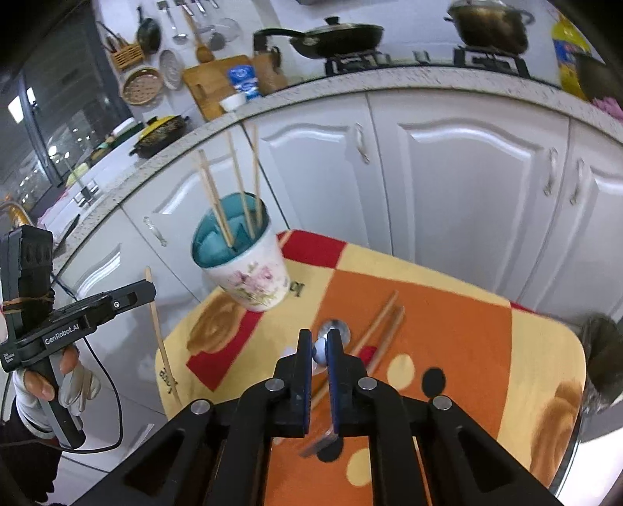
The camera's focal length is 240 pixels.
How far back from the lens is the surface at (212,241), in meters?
0.340 m
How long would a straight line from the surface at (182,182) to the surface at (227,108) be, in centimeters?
43.1 cm
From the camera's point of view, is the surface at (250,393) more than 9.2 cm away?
no
